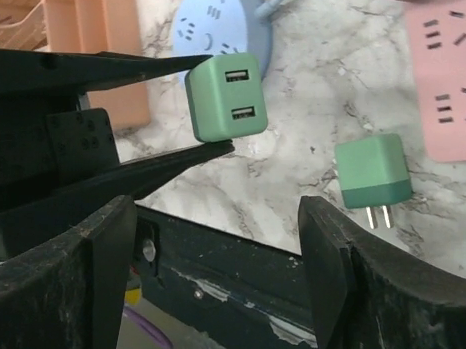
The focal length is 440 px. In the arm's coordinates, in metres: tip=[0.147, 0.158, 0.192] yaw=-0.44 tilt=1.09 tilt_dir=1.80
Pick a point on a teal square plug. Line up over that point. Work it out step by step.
Teal square plug: at (227, 107)
Going straight down, the gripper lands at: (429, 160)
Error right in the image ≈ -0.044 m
Error up in the image ≈ 0.031 m
Image right, in the arm's axes = (cos(yaw), sin(yaw)) = (cos(-0.44), sin(-0.44)) = (0.905, -0.426)
Image up, in the arm's axes = (-sin(yaw), cos(yaw)) = (0.426, 0.905)
Move = error right · image right + error up · image up = -0.044 · (0.905, -0.426) + 0.031 · (0.426, 0.905) = (-0.027, 0.047) m
Target = tip + move = (0.147, 0.158) + (-0.027, 0.047) = (0.120, 0.205) m
Distance to move = √((-0.027)² + 0.047²) = 0.054 m
Already lined up (within 0.02 m)? 0.054 ≥ 0.02, so no
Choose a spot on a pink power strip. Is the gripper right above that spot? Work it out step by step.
Pink power strip: at (454, 19)
Going straight down, the gripper lands at: (429, 160)
Error right in the image ≈ 0.012 m
Error up in the image ≈ 0.078 m
Image right, in the arm's axes = (cos(yaw), sin(yaw)) = (cos(-0.44), sin(-0.44)) = (0.905, -0.426)
Image up, in the arm's axes = (-sin(yaw), cos(yaw)) = (0.426, 0.905)
Move = error right · image right + error up · image up = 0.012 · (0.905, -0.426) + 0.078 · (0.426, 0.905) = (0.044, 0.065) m
Target = tip + move = (0.147, 0.158) + (0.044, 0.065) = (0.191, 0.223) m
Distance to move = √(0.044² + 0.065²) = 0.078 m
Lined up (within 0.02 m)? 0.078 ≥ 0.02, so no
